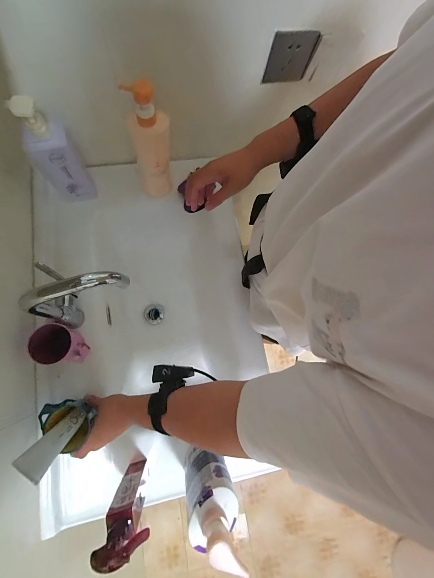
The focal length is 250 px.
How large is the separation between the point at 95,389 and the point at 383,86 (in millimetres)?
792

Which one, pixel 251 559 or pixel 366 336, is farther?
pixel 251 559

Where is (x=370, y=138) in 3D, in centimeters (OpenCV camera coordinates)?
(12.7, -12.6, 20.2)

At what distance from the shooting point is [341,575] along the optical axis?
4.059ft

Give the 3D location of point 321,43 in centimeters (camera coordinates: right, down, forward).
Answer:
(19.3, -46.0, 44.3)

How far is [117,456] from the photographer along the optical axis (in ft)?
1.864

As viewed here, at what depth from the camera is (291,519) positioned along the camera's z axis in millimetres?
1277

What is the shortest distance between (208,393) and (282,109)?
627mm

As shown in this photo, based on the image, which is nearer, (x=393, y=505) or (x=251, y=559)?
(x=393, y=505)

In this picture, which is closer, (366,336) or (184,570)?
(366,336)

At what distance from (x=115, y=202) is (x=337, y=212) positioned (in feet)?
2.073

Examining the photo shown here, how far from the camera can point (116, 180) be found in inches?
25.43

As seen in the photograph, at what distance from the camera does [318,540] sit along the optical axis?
125.7cm

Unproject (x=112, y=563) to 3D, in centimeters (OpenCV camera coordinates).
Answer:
(-13.0, 33.6, 31.5)

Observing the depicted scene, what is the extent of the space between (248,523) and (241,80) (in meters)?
1.705

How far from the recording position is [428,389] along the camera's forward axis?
142 mm

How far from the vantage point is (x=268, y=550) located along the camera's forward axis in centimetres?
121.5

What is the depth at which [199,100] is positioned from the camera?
49.4cm

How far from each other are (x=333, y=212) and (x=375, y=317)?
107mm

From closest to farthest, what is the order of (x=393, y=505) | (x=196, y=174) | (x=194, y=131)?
(x=393, y=505)
(x=196, y=174)
(x=194, y=131)

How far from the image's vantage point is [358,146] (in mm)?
214

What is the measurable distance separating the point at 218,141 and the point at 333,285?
54.3 cm

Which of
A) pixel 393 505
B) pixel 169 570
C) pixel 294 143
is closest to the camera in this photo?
pixel 393 505
